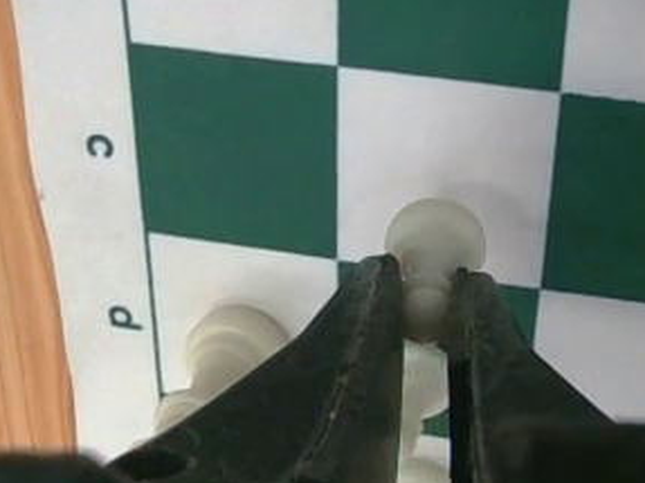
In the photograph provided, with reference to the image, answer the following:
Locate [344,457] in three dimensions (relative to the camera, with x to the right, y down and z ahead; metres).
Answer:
(0.003, 0.020, 0.092)

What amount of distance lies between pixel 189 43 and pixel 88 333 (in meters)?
0.068

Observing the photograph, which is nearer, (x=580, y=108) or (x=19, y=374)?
(x=580, y=108)

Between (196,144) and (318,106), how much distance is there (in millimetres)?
24

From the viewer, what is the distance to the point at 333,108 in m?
0.164

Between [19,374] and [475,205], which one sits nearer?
[475,205]

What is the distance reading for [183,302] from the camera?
0.193 meters

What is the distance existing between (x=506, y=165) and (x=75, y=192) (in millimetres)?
81

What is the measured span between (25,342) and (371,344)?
11.4cm

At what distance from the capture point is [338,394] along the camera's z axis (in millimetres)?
96

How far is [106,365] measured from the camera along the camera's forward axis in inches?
8.14

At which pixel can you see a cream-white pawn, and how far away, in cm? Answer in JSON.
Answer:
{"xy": [437, 237], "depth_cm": 16.0}

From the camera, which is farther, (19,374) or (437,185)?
(19,374)

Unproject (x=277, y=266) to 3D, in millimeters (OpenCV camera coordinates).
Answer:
(-7, 4, 183)

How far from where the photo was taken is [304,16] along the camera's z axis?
0.158m

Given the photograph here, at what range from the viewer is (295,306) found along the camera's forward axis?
0.610 ft

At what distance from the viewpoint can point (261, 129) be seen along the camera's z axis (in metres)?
0.170

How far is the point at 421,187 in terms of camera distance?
16.6cm
